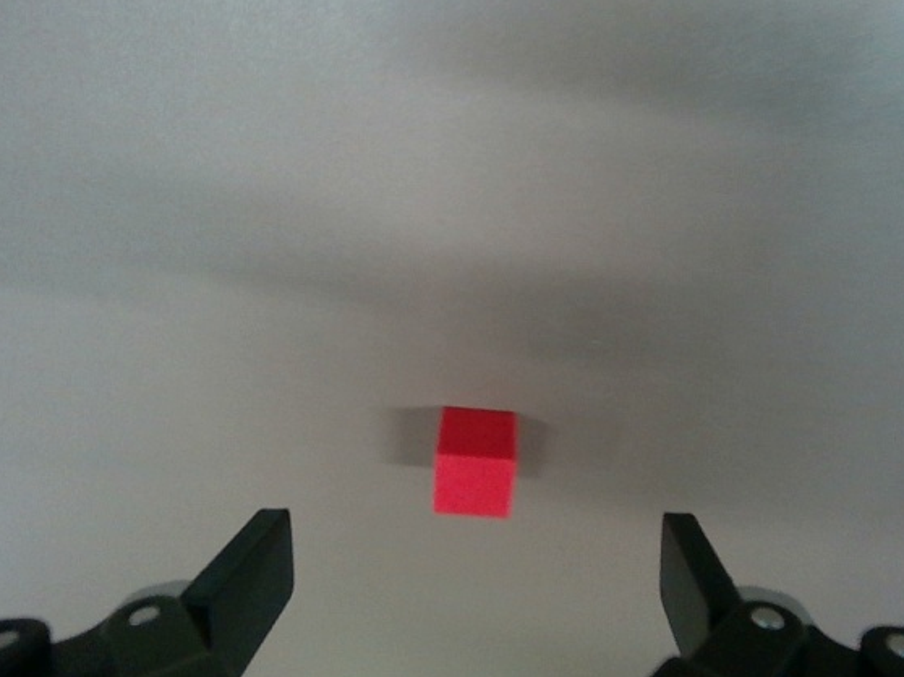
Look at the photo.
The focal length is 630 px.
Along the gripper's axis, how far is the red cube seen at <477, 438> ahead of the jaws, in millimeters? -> Estimated 106 mm.
